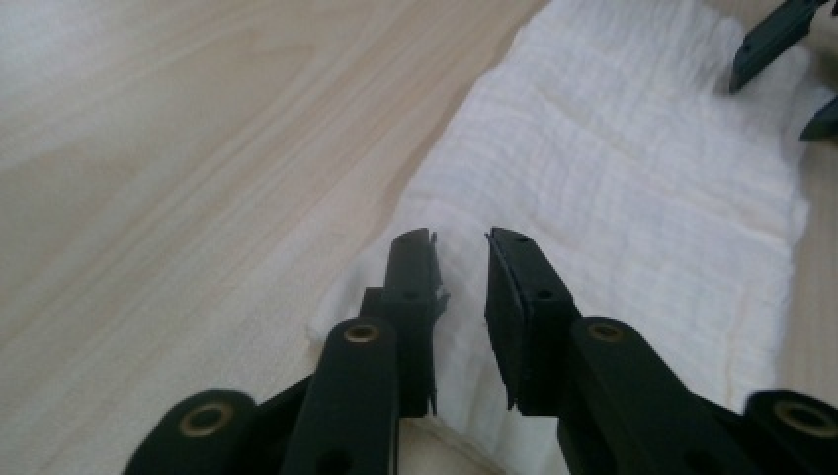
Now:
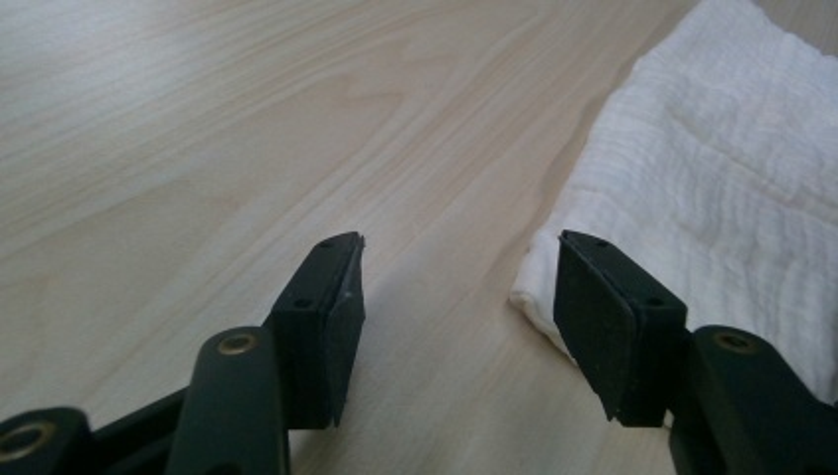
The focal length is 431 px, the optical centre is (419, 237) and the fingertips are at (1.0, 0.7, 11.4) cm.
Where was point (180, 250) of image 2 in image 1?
[73, 220]
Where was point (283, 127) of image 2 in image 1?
[184, 86]
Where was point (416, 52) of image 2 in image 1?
[327, 3]
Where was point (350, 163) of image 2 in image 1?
[258, 120]
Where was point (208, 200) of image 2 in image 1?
[102, 167]
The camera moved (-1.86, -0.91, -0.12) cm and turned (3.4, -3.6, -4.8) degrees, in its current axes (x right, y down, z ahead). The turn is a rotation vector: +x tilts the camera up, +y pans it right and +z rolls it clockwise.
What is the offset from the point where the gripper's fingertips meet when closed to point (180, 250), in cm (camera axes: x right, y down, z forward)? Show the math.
In image 1: (73, 220)
Lens distortion: small
Without the rotation = (73, 220) rotated by (-3.4, 3.6, 4.8) degrees = (118, 219)
Shift in x = 118 - 180 = -62 px
Pixels from centre = 118 - 419 = -301 px
Depth = (focal length * move right - pixels from centre * move ahead) / shift = (431 * (-1.86) - (-301) * (-0.12)) / (-62) = (-801.66 - 36.12) / (-62) = -837.78 / (-62) = 13.5 cm
Right of the camera = (x - centre x) * depth / focal length = (180 - 419) * 13.5 / 431 = -7.5 cm
Down from the camera = (y - centre y) * depth / focal length = (250 - 237) * 13.5 / 431 = 0.4 cm
Offset = (right, down, depth) - fingertips = (-7.5, 0.4, 13.5) - (1.0, 0.7, 11.4) = (-8.5, -0.3, 2.1) cm
Is that point where the fingertips would close? no
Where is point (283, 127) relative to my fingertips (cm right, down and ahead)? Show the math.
In image 1: (184, 86)
Lens distortion: small
Without the rotation = (184, 86) rotated by (-3.4, 3.6, 4.8) degrees = (234, 101)
Shift in x = 234 - 283 = -49 px
Pixels from centre = 234 - 419 = -185 px
Depth = (focal length * move right - pixels from centre * move ahead) / shift = (431 * (-1.86) - (-185) * (-0.12)) / (-49) = (-801.66 - 22.2) / (-49) = -823.86 / (-49) = 16.8 cm
Right of the camera = (x - centre x) * depth / focal length = (283 - 419) * 16.8 / 431 = -5.3 cm
Down from the camera = (y - centre y) * depth / focal length = (127 - 237) * 16.8 / 431 = -4.3 cm
Offset = (right, down, depth) - fingertips = (-5.3, -4.3, 16.8) - (1.0, 0.7, 11.4) = (-6.3, -5.0, 5.4) cm
Is that point where the fingertips would close? no
